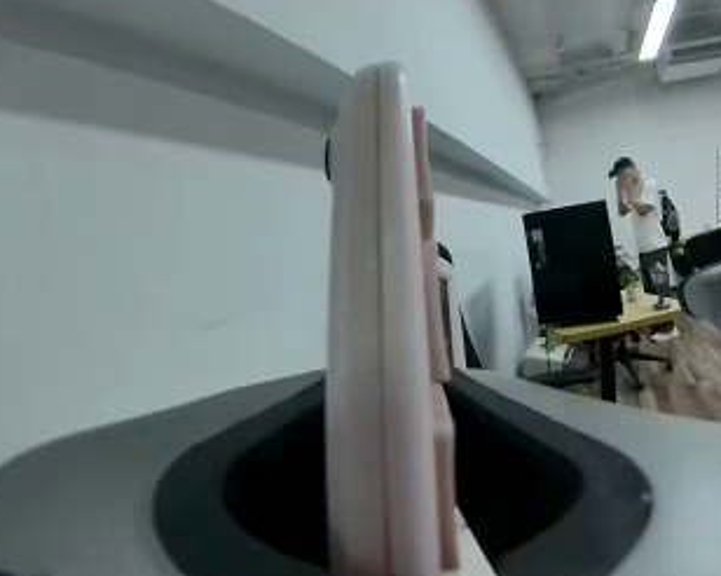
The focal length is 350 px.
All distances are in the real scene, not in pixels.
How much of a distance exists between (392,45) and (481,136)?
0.80 m

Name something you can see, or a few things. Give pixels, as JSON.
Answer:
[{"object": "calculator", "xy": [385, 375]}]

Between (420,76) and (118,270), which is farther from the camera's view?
(420,76)

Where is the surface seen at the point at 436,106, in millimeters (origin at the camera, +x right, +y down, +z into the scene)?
(227, -542, 950)

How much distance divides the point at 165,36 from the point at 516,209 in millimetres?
2815

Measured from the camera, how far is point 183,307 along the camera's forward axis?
51.9 cm

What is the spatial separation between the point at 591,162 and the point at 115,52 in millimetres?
5019

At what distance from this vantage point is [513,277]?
2407 mm

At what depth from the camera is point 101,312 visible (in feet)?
1.37

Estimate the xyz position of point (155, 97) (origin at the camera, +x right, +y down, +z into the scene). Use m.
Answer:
(-0.318, -0.269, 0.446)

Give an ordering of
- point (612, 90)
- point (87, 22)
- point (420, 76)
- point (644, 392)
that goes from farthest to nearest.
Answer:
1. point (612, 90)
2. point (644, 392)
3. point (420, 76)
4. point (87, 22)

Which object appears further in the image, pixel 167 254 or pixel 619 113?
pixel 619 113

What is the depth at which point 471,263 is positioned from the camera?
5.447 ft

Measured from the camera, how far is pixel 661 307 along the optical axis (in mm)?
1244

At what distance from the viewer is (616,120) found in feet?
11.78

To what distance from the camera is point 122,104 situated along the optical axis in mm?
408

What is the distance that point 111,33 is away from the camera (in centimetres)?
36.6

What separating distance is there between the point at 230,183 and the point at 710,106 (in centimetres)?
560.0
